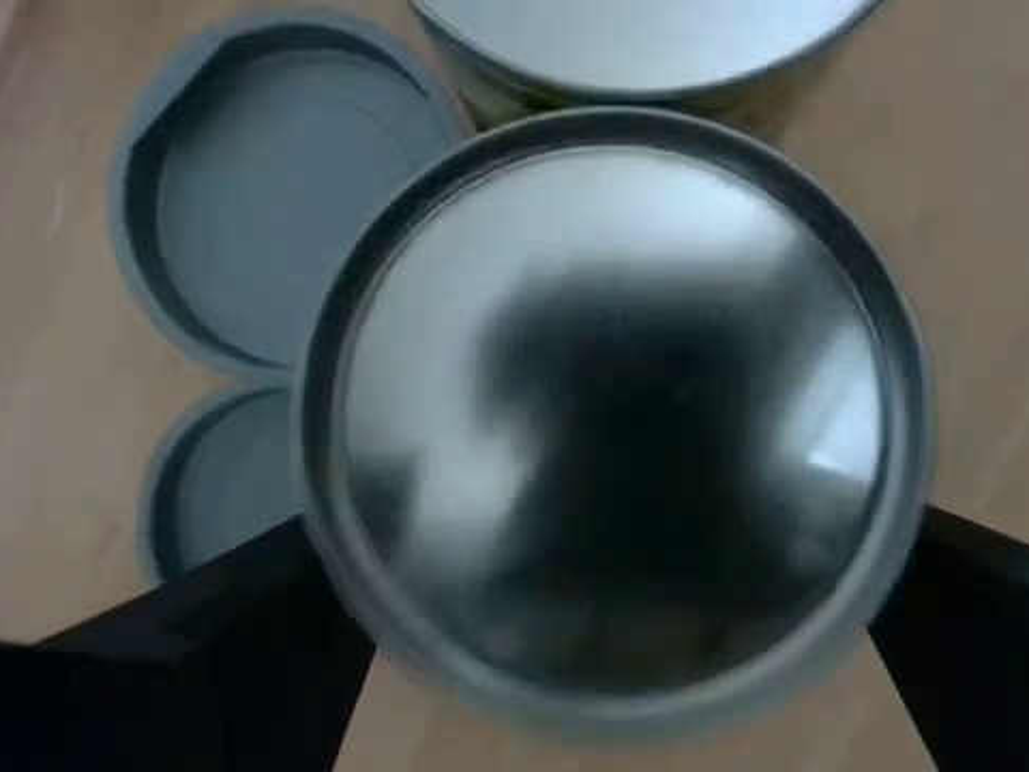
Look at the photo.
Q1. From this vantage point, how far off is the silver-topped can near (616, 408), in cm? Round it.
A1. About 8 centimeters.

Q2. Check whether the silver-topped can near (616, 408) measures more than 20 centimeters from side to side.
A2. No

